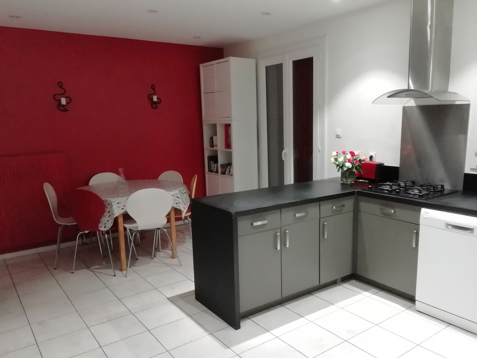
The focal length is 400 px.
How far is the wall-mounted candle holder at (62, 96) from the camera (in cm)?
460.2
